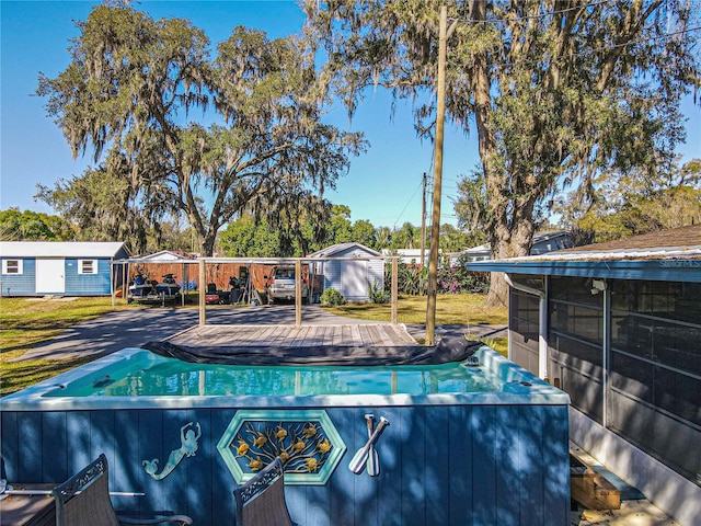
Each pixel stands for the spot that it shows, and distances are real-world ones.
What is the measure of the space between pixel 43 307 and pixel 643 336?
21211mm

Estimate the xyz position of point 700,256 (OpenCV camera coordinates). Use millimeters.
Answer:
(2217, -38, 2939)

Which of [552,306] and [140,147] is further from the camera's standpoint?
[140,147]

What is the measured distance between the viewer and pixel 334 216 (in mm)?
53094

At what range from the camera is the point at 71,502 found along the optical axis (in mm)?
2391

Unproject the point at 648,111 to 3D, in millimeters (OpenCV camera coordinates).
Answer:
(10421, -5296, 16203)

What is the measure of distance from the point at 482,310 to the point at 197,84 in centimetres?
1401

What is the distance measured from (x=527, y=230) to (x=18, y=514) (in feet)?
49.4

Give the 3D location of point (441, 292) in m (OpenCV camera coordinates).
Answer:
(5.06, 1.60, 25.66)

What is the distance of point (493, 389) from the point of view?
477cm

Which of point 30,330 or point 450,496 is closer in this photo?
point 450,496

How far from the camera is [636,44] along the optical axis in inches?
575

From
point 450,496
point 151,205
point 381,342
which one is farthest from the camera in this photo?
point 151,205

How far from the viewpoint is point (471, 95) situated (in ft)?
54.4

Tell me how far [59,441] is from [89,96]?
17.6 meters

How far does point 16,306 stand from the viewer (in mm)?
19312

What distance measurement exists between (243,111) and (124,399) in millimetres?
16099

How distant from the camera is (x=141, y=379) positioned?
221 inches

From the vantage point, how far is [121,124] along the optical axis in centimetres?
1659

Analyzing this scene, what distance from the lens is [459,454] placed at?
124 inches

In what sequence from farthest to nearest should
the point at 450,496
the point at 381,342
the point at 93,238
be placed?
the point at 93,238 > the point at 381,342 > the point at 450,496

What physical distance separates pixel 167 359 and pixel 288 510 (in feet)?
11.7

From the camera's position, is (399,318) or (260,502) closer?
(260,502)
